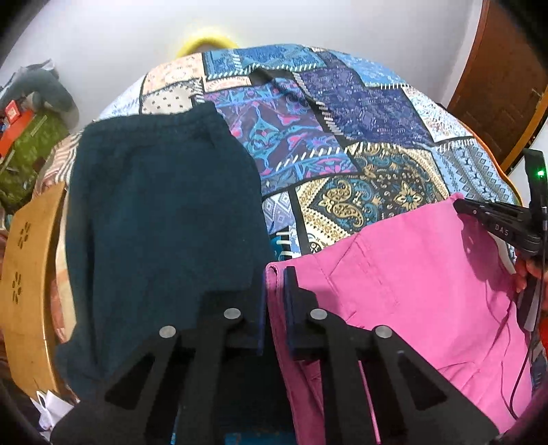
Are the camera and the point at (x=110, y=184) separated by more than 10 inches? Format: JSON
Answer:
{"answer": false}
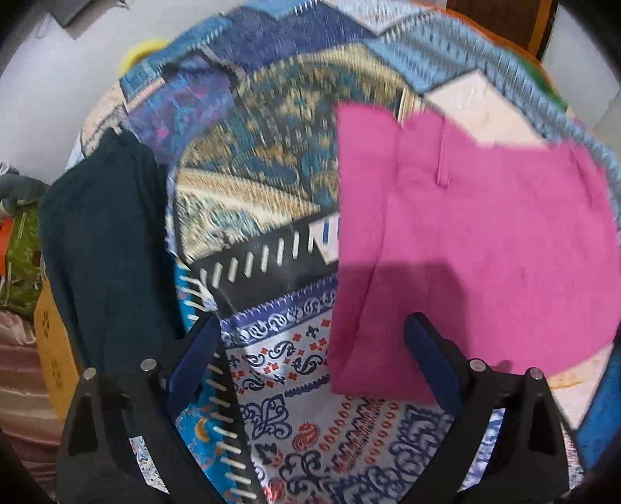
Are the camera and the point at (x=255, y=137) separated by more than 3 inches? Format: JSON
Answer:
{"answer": true}
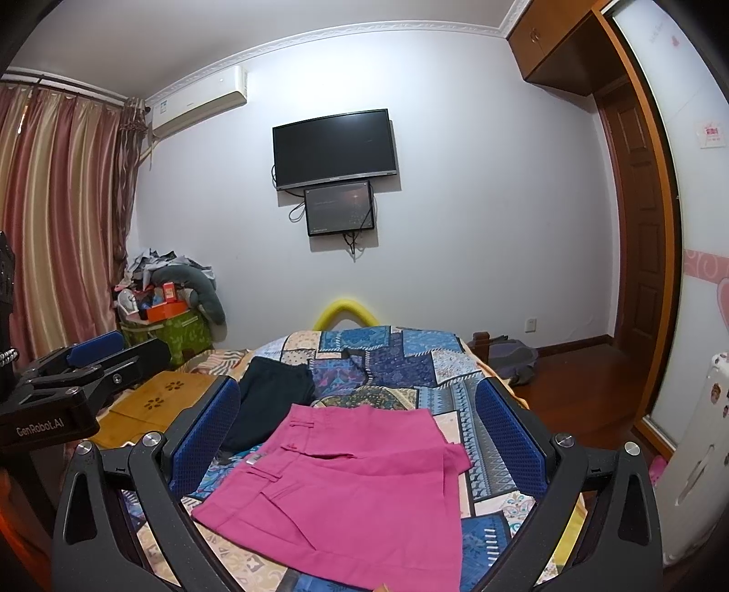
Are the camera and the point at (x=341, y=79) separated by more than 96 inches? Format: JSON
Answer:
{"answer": false}
